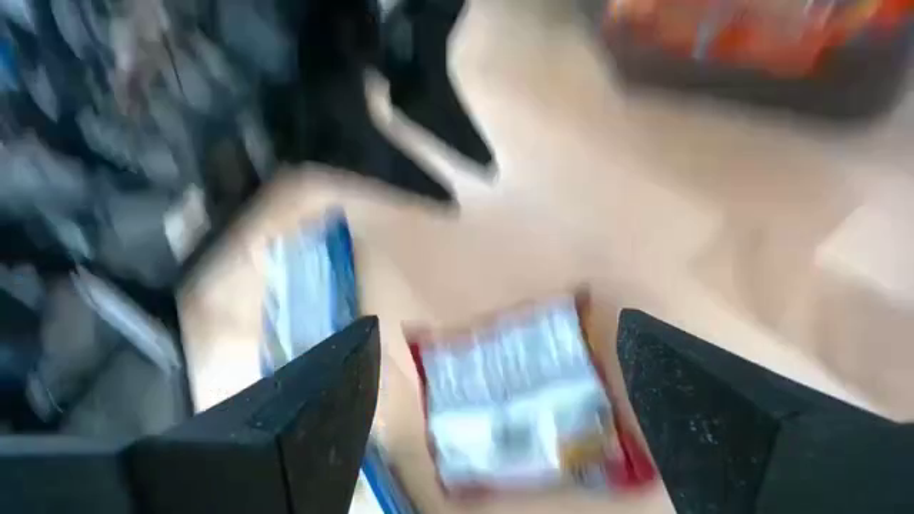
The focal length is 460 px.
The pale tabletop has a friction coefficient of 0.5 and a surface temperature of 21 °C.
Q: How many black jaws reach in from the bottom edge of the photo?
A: There are two black jaws at the bottom edge.
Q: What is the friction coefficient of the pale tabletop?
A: It is 0.5.
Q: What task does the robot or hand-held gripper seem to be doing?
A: It seems to be picking up a red-edged packet from the table.
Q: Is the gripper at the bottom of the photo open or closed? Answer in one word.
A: Open
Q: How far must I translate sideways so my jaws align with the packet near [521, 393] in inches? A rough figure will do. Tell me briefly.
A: Close to 1 inch right.
